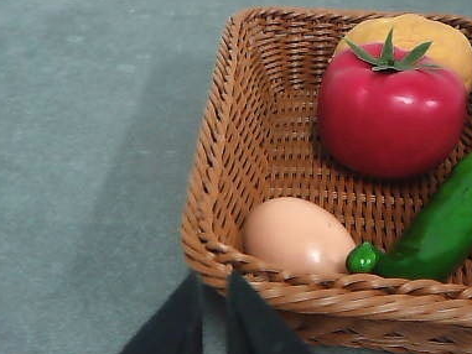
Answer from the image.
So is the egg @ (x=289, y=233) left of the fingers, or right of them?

In this image, the egg @ (x=289, y=233) sits on the gripper's right.

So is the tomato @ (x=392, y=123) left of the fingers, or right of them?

In this image, the tomato @ (x=392, y=123) sits on the gripper's right.

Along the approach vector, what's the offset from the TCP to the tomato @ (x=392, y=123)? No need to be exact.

Looking down the gripper's axis, the fingertips are behind the tomato @ (x=392, y=123) by 18 centimeters.

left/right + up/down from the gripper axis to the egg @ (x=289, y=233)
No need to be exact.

The sideways and vertical offset from the gripper's axis to the egg @ (x=289, y=233) is 3 centimeters to the right and 5 centimeters down.

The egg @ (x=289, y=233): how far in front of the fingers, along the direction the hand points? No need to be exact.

Projected onto the approach axis, the distance from the fingertips to the egg @ (x=289, y=233) comes to 11 centimeters.

